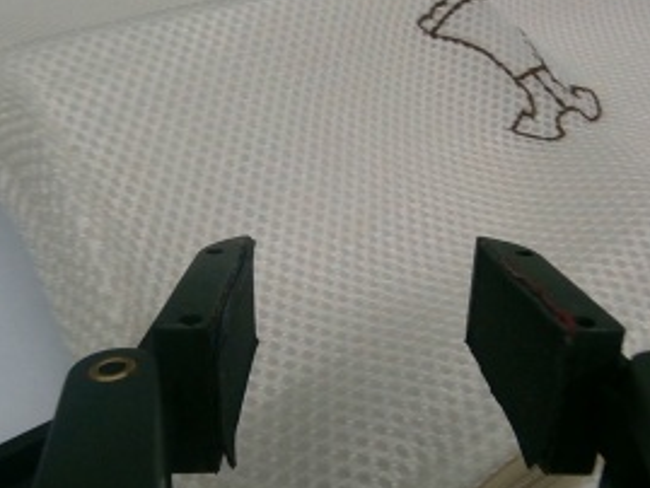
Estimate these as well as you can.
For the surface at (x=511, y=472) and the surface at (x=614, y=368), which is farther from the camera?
The surface at (x=511, y=472)

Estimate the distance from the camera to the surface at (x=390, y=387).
12.7 centimeters

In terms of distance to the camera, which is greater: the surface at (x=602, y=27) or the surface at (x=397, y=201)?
The surface at (x=602, y=27)

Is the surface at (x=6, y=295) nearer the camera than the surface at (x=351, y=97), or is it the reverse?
The surface at (x=6, y=295)

